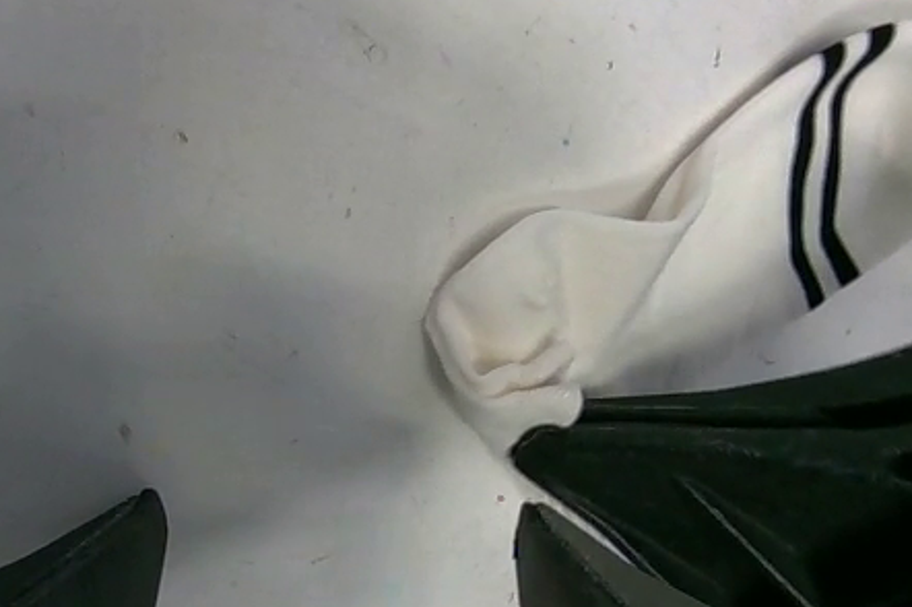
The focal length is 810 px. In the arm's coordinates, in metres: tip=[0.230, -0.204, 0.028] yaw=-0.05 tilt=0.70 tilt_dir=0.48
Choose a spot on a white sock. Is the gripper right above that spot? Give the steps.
White sock: pixel (855, 147)
Going straight down, the gripper lands at: (275, 460)
Error right in the image ≈ 0.190 m
Error up in the image ≈ 0.041 m
Image right, in the arm's axes = (cos(yaw), sin(yaw)) = (cos(-0.05), sin(-0.05)) = (0.999, -0.050)
Image up, in the arm's axes = (-sin(yaw), cos(yaw)) = (0.050, 0.999)
Move = error right × image right + error up × image up = 0.190 × (0.999, -0.050) + 0.041 × (0.050, 0.999) = (0.192, 0.031) m
New position = tip + move = (0.230, -0.204) + (0.192, 0.031) = (0.422, -0.173) m
Length of the move = √(0.192² + 0.031²) = 0.194 m
Lined up (within 0.02 m)? 0.194 ≥ 0.02, so no
